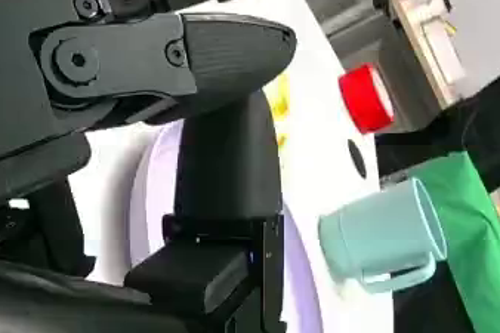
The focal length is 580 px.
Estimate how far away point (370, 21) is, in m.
1.874
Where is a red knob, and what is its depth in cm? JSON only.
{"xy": [367, 95], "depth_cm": 78.7}
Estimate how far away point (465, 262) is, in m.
0.975
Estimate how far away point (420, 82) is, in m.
1.933
